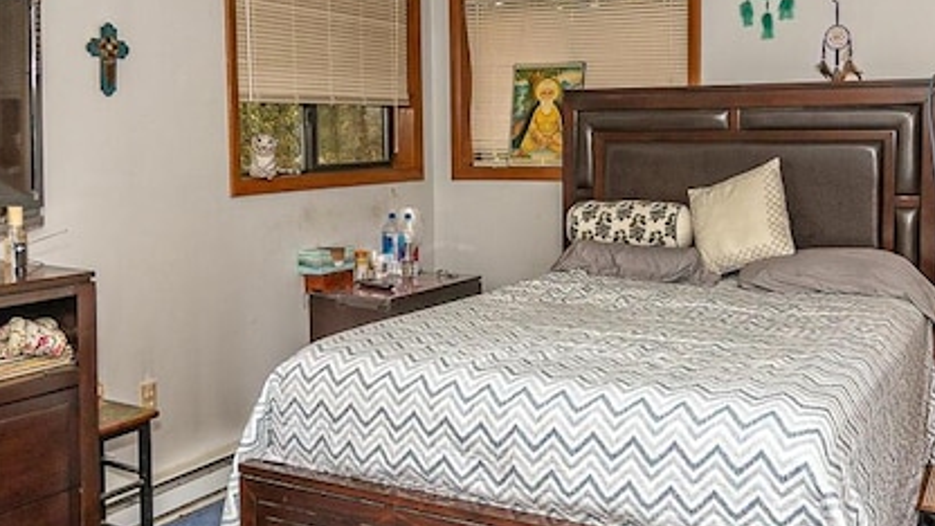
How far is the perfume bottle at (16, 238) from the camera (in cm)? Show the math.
Endpoints: (15, 205), (17, 281)
True size ≈ 21.9 cm
Apparent size = sqrt((17 - 15)^2 + (281 - 205)^2) = 76 px
Focal length ≈ 990 px
Distance from the camera = focal length * true size / apparent size = 990 * 21.9 / 76 = 285.3 cm
